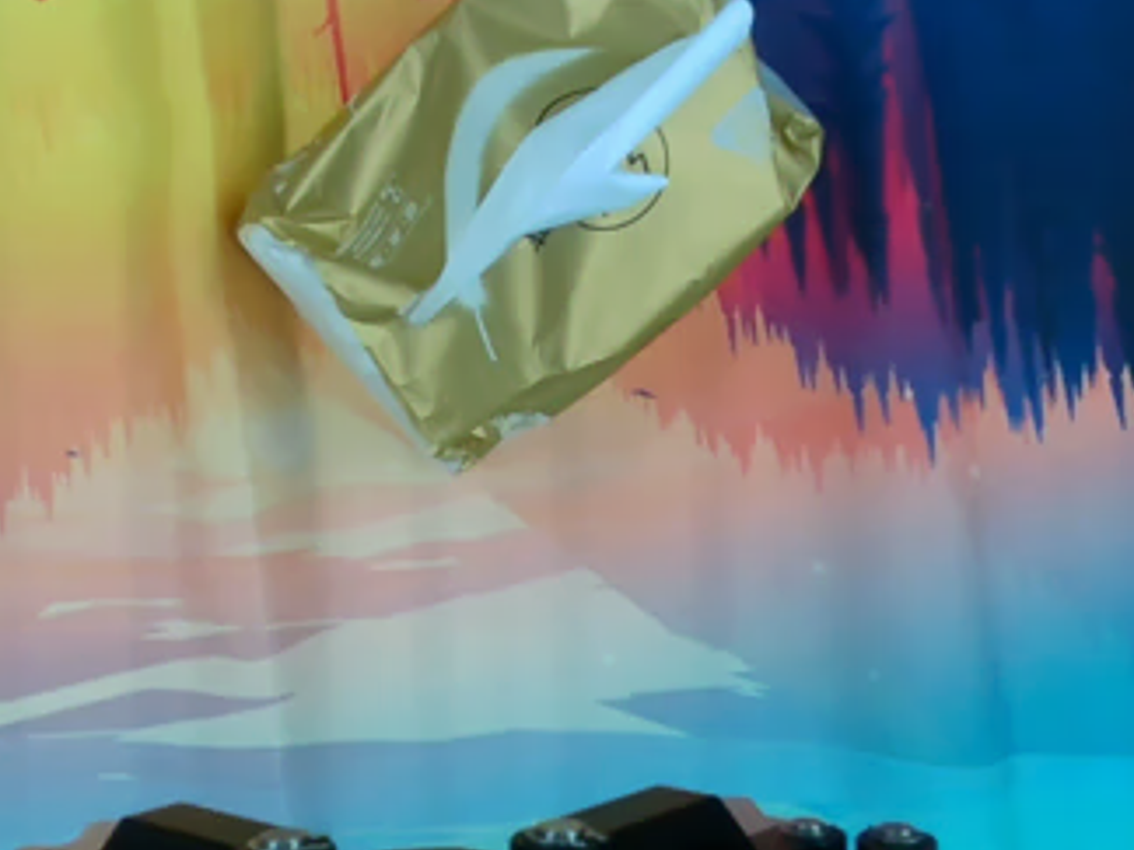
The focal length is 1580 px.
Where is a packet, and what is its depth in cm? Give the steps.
Location: (565, 162)
Endpoints: (346, 362), (743, 2)
Size in the image = √((743 - 346)² + (362 - 2)²) = 536 px
Actual size ≈ 12.8 cm
Depth = focal length · actual size / size in the image = 1580 · 12.8 / 536 = 37.7 cm
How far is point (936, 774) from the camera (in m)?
0.444
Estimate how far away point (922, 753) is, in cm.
44.4
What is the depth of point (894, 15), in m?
0.438
